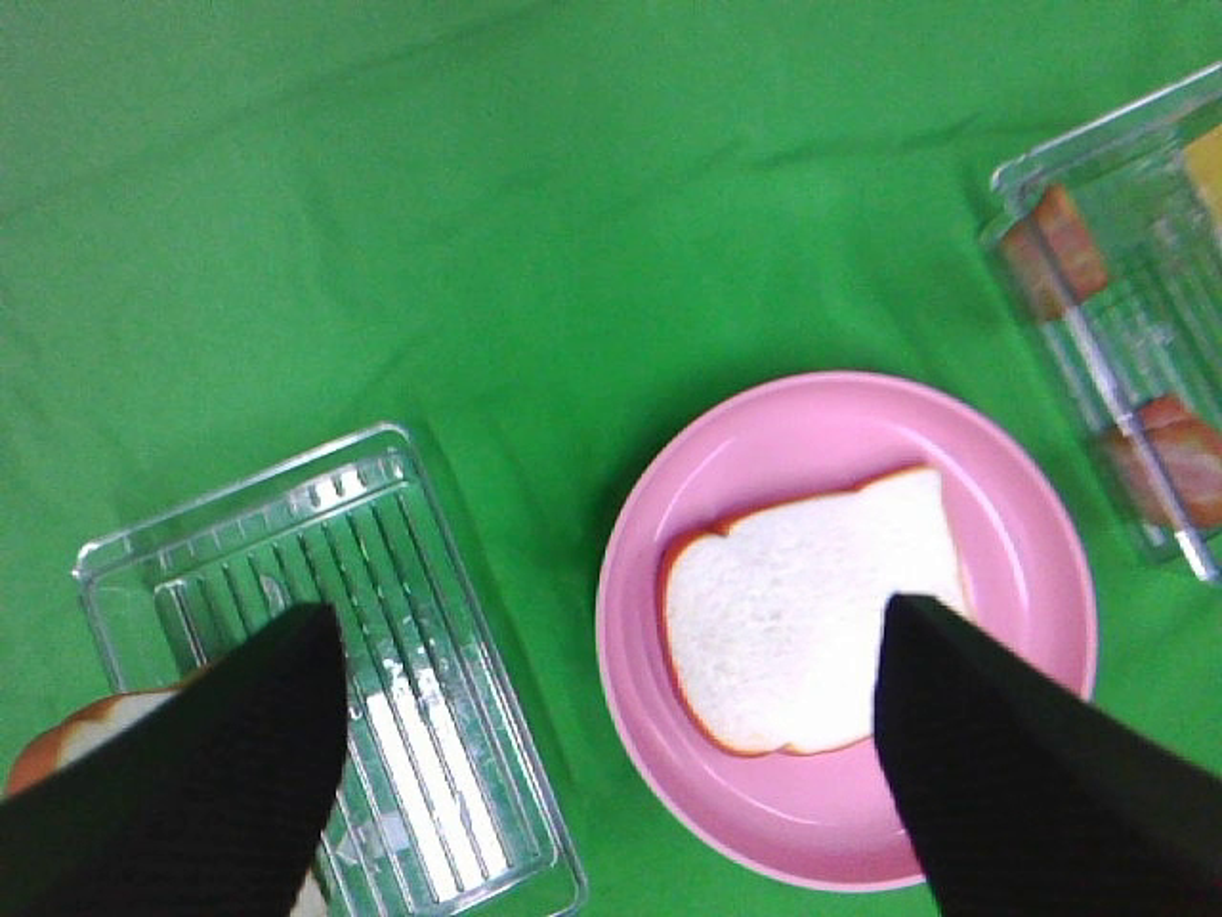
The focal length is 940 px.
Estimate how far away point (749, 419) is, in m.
0.417
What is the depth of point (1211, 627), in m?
0.442
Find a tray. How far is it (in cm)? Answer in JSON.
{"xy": [1135, 285], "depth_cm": 46.3}
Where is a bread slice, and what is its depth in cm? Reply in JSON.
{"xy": [774, 593], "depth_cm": 40.5}
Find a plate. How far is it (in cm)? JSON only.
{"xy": [812, 820], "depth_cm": 40.1}
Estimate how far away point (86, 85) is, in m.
0.437
